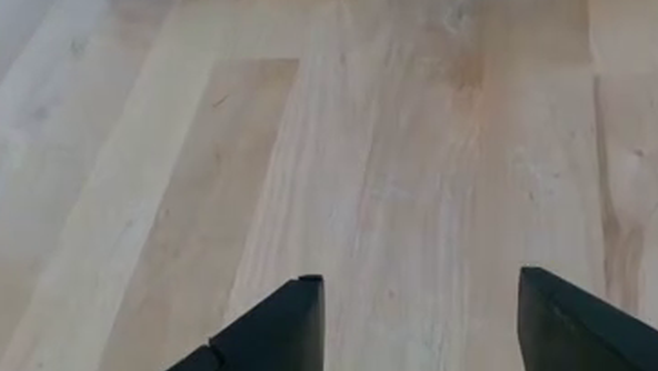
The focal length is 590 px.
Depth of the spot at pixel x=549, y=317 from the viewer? Its depth is about 8.8 cm.
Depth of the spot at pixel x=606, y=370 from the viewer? Its depth is about 7.2 cm.
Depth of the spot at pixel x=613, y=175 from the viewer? Its depth is about 21.6 cm.
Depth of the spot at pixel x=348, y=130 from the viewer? Its depth is about 26.4 cm.
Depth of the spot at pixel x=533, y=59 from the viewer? Its depth is about 25.9 cm.
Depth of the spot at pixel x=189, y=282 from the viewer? Its depth is about 24.1 cm.
